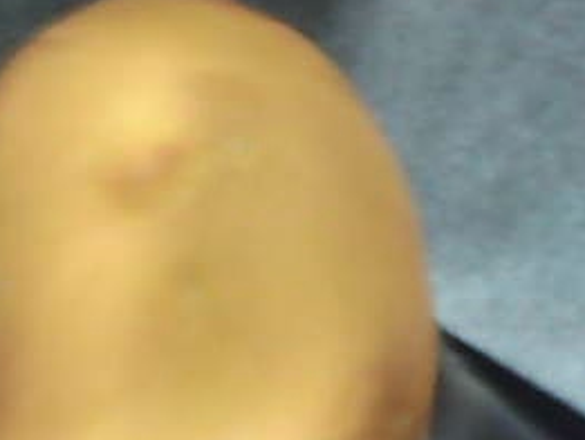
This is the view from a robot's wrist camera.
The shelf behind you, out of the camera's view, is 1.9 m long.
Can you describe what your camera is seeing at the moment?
A smooth yellowish-brown object, which looks like a potato, fills the left and middle of the view and is blurry. Behind it on the right is a mottled blue-grey surface. Something black shows in the lower right corner and the upper left.
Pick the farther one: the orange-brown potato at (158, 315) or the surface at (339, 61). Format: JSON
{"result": "surface at (339, 61)"}
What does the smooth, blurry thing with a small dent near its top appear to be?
It looks like a potato.
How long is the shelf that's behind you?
1.9 m
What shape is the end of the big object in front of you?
It is rounded, like the end of an oval.
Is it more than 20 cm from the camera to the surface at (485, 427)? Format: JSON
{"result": false}
